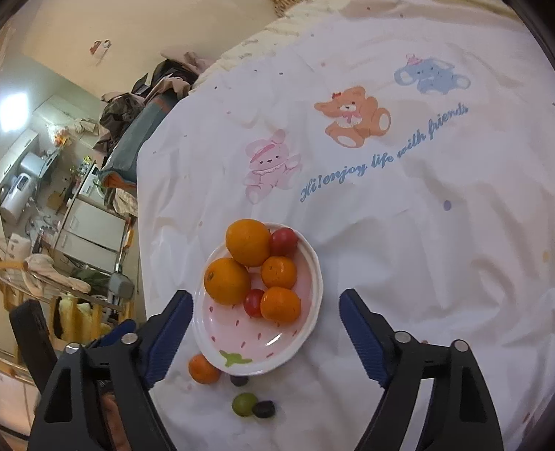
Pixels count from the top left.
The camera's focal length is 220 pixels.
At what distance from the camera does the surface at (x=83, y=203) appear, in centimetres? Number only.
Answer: 185.7
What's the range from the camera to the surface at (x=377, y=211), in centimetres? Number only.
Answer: 21.9
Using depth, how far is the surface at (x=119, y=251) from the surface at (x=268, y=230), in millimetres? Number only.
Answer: 2541
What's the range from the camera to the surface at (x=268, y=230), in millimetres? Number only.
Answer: 275
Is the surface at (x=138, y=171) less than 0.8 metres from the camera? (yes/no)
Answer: Yes
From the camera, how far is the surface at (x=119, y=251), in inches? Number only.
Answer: 81.4
